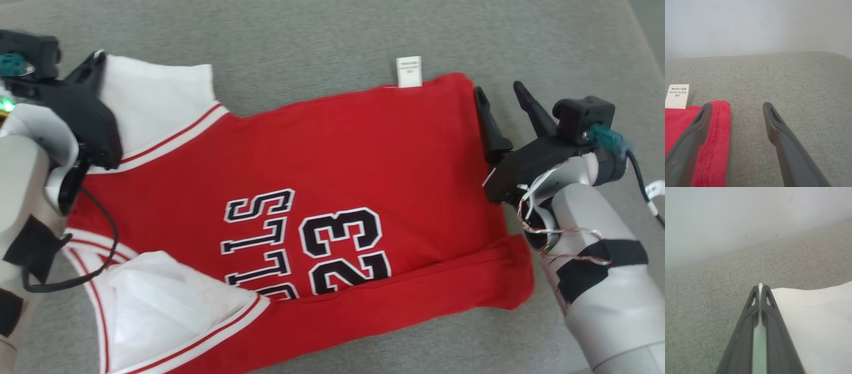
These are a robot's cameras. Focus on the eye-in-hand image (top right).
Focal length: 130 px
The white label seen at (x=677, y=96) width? 2.6 cm, roughly.
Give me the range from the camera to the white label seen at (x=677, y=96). Its depth is about 15.8 cm.
